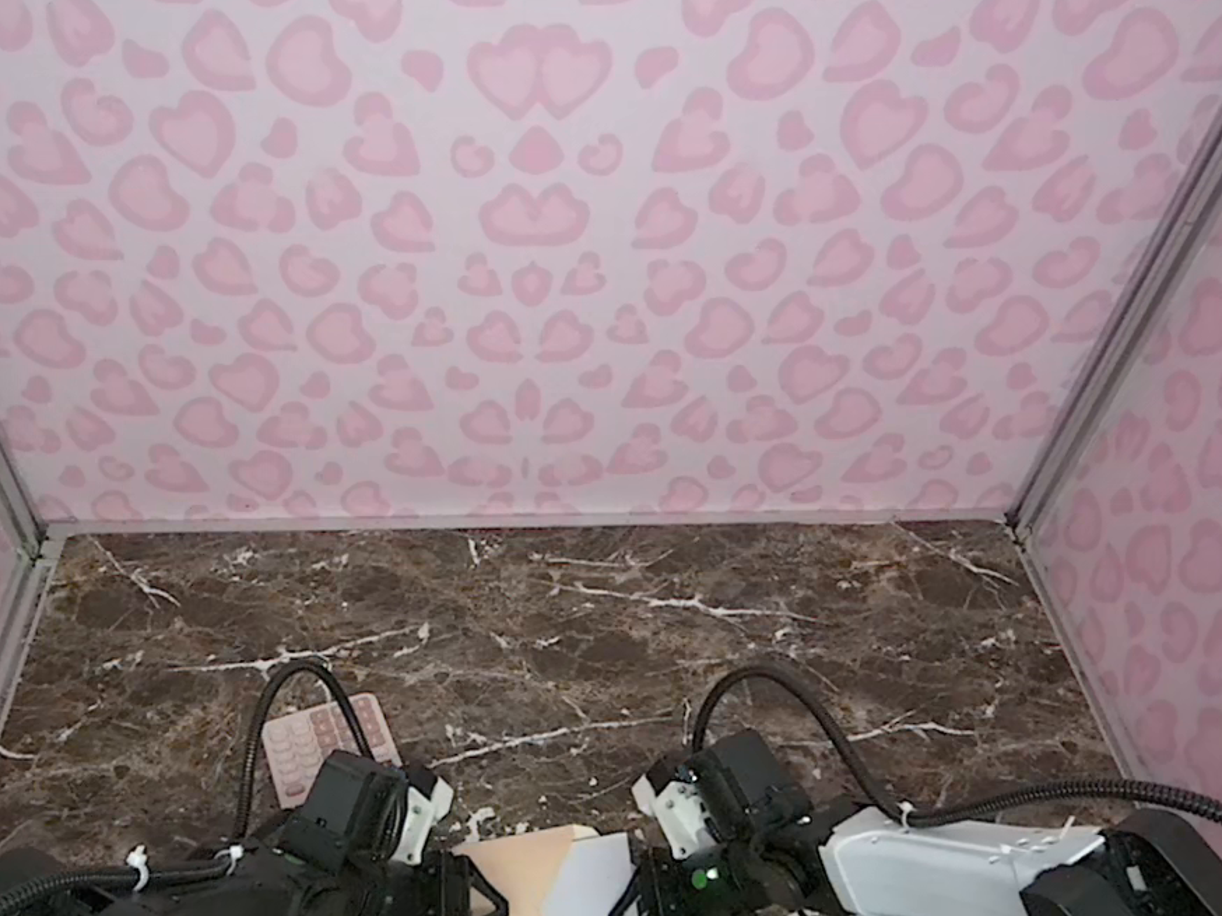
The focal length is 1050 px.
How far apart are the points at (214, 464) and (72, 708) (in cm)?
32.1
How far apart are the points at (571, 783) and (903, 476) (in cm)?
56.8
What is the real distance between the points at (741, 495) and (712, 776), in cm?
55.5
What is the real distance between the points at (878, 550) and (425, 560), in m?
0.523
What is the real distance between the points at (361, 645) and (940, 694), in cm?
60.3
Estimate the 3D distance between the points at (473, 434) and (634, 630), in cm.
28.4
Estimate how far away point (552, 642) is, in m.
1.121
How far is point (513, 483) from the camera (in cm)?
123.1
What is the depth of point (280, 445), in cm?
118.6
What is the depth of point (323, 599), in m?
1.169
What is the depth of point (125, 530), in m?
1.241
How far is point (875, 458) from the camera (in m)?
1.208
